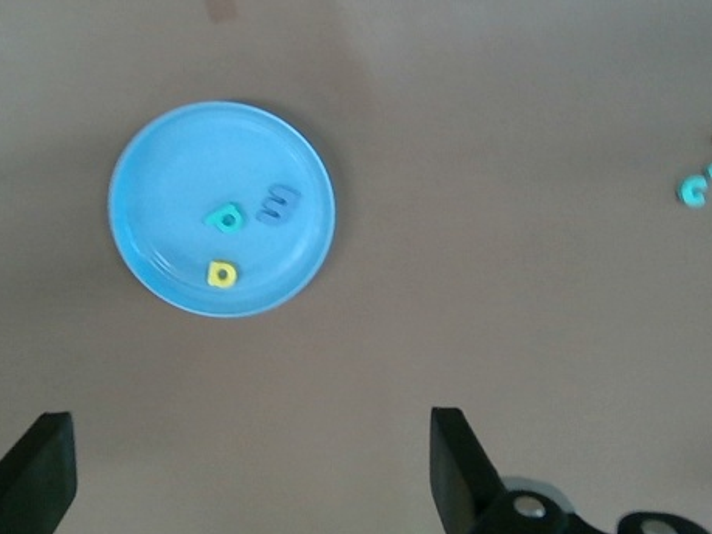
The arm brings its fingertips to the blue plate @ 221,194 by translating the gripper 2.2 in left, 1.1 in up and 15.1 in forward.
